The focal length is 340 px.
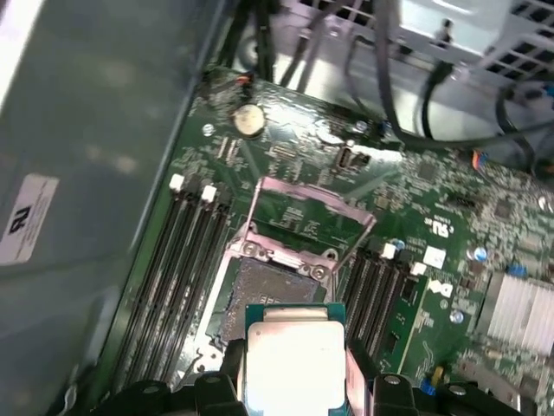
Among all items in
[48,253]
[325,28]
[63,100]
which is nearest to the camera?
[63,100]

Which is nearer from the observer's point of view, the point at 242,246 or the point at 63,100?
the point at 63,100

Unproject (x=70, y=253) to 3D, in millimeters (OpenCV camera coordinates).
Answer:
(-88, 17, 146)

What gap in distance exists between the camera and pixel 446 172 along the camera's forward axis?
0.233 m

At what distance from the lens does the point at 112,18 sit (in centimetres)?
12.0

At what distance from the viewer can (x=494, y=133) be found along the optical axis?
24.9 cm

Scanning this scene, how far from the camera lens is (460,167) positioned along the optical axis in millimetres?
234

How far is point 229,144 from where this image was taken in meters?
0.228

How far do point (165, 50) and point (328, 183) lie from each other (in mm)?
124

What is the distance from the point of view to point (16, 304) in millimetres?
122

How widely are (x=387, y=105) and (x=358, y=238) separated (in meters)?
0.087

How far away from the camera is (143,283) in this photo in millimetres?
218

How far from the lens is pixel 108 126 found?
14.2 cm

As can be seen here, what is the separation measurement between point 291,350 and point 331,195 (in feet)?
0.364

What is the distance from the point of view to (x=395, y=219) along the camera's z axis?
0.230m

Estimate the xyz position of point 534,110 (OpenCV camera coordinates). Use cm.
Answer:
(19.3, -7.6, 25.3)

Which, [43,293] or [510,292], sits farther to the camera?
[510,292]

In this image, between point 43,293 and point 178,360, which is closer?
point 43,293

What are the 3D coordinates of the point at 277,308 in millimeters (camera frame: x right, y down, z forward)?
(1, 43, 156)

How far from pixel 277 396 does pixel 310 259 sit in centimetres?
9.2

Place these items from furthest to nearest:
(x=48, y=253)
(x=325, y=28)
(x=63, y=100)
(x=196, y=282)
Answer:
(x=325, y=28)
(x=196, y=282)
(x=48, y=253)
(x=63, y=100)

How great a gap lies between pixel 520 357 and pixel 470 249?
80mm

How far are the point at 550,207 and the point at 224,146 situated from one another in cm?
22.8
